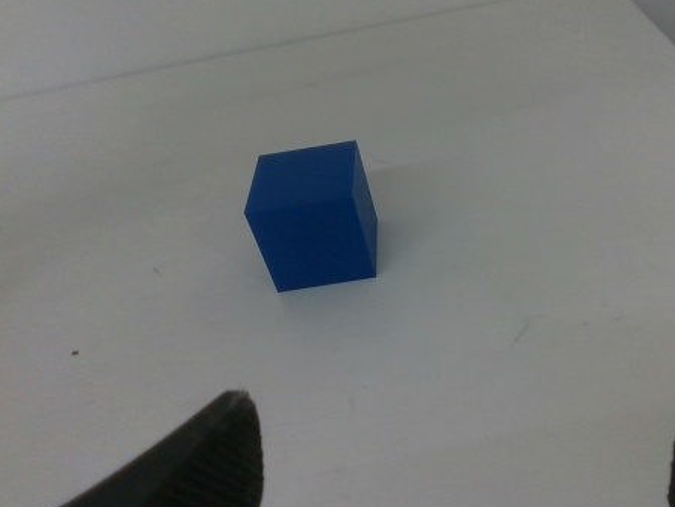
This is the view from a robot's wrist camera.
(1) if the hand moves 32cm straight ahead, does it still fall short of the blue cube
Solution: no
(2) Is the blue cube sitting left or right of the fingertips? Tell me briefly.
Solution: Left.
